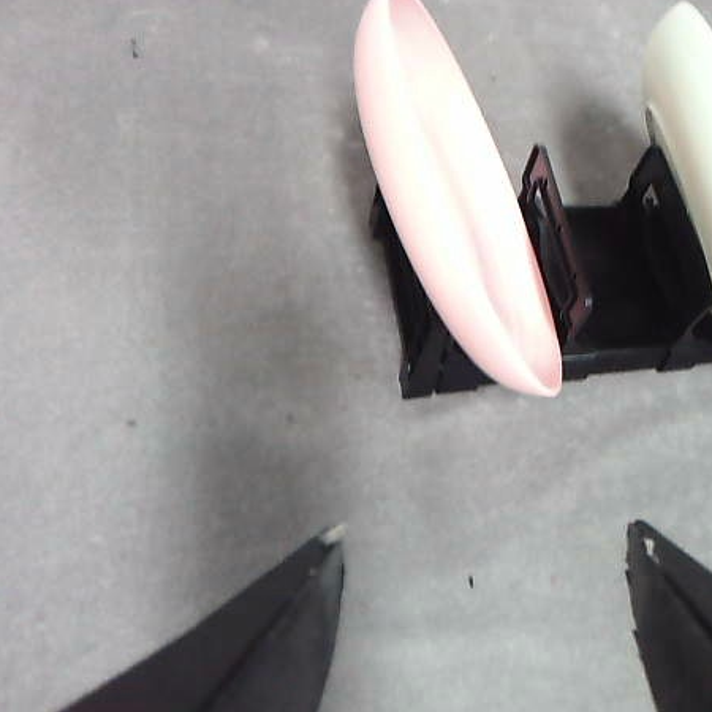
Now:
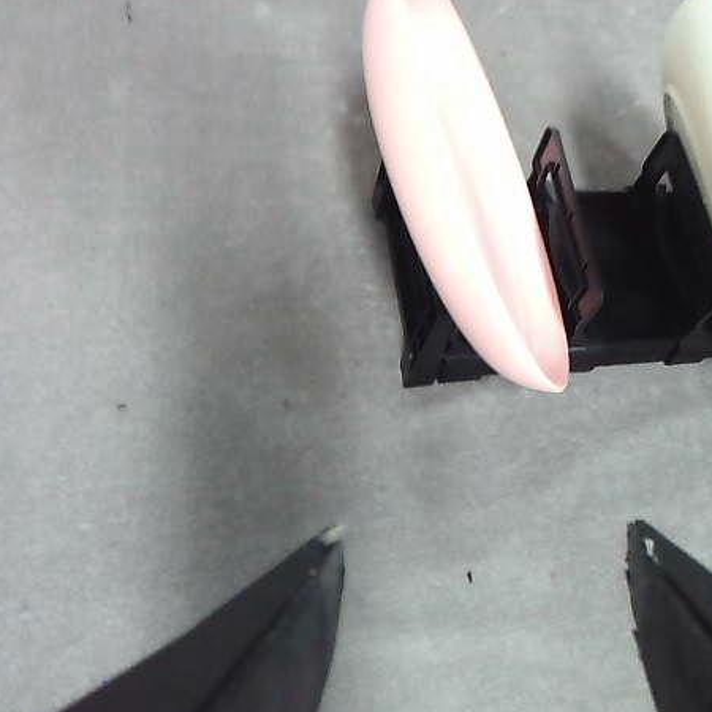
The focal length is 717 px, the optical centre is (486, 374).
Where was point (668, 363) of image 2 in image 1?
[660, 370]
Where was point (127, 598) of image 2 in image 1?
[138, 608]
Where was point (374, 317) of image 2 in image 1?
[373, 332]
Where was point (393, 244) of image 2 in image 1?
[390, 262]
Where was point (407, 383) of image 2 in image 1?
[406, 395]
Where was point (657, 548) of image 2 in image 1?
on the gripper
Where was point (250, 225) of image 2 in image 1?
[253, 248]
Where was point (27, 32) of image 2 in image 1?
[37, 70]
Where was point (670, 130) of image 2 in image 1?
[653, 145]
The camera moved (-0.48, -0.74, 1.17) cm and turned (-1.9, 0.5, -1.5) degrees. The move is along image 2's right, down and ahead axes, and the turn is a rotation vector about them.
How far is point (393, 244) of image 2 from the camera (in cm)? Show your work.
Same point in image 1: (390, 262)
Lens distortion: small
Without the rotation = (390, 262) rotated by (1.9, -0.5, 1.5) degrees = (386, 235)
Parallax in y = 235 − 244 = -9 px, too small to triangulate
Depth by eye ≈ 40.3 cm
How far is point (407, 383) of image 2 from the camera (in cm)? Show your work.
Same point in image 1: (406, 395)
Lens distortion: small
Without the rotation = (406, 395) rotated by (1.9, -0.5, 1.5) degrees = (399, 369)
Parallax in y = 369 − 383 = -14 px
Pixels from centre = 369 − 374 = -5 px
Depth = (focal length × move down − pixels from centre × move ahead) ÷ parallax = (717 × (-0.74) − (-5) × 1.17) ÷ (-14) = (-530.58 − (-5.85)) ÷ (-14) = -524.73 ÷ (-14) = 37.5 cm
